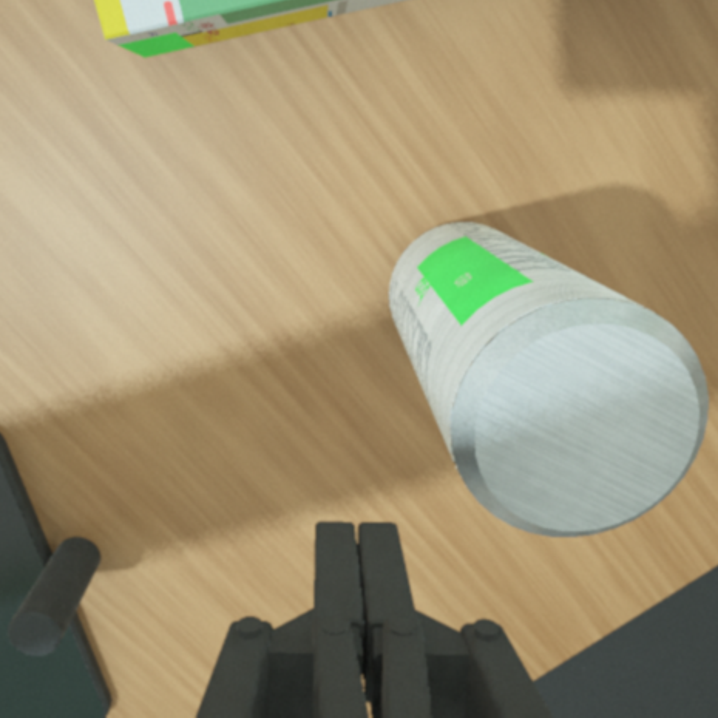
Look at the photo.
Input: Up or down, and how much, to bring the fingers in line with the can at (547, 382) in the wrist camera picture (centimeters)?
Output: Up by 4.9 centimetres.
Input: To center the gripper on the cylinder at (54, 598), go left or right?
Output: Left.
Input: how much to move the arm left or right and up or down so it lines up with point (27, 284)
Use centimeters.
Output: Left by 11.9 centimetres and up by 4.7 centimetres.
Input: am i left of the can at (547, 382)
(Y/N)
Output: Y.
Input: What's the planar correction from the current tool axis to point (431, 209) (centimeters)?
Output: Right by 3.3 centimetres and up by 7.5 centimetres.
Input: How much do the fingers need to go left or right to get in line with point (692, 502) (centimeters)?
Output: Right by 15.0 centimetres.
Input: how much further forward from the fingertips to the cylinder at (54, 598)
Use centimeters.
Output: Approximately 7.9 centimetres.
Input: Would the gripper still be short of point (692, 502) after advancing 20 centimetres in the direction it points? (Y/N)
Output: N.
